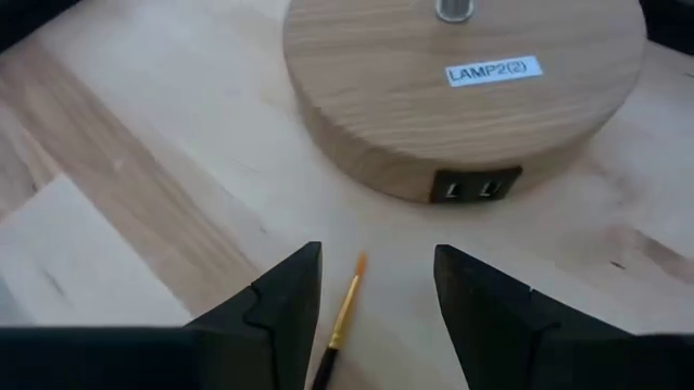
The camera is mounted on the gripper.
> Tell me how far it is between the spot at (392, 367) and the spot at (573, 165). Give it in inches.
4.1 inches
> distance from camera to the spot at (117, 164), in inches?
6.3 inches
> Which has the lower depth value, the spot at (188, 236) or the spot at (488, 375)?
the spot at (488, 375)
